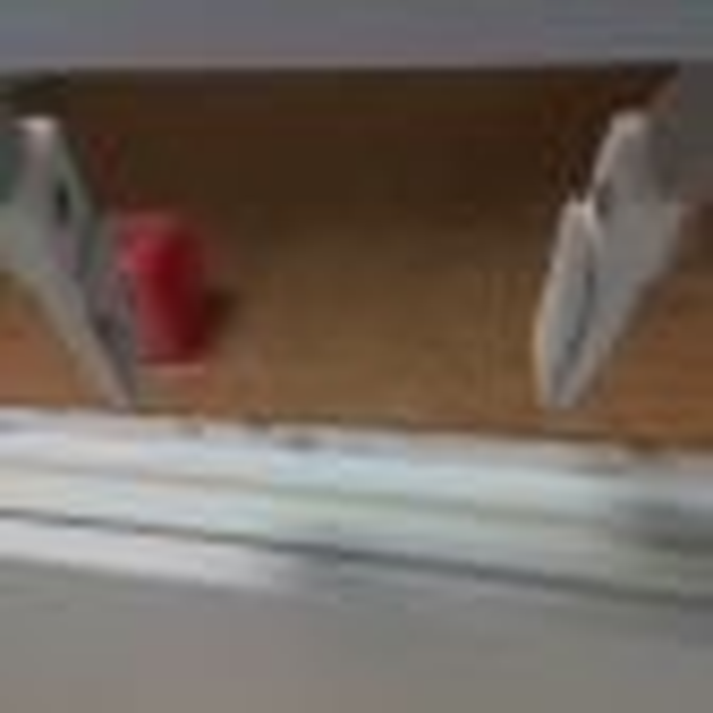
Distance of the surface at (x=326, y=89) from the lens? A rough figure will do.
47 centimeters from the camera.

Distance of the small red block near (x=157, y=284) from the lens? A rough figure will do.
It's roughly 27 centimeters from the lens.

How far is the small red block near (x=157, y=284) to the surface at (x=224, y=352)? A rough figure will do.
Close to 3 centimeters.

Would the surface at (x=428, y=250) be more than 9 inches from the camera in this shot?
yes

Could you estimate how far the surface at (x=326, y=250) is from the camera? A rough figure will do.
The camera is 32 centimeters from the surface at (x=326, y=250).

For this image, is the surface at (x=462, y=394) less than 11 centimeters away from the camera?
no

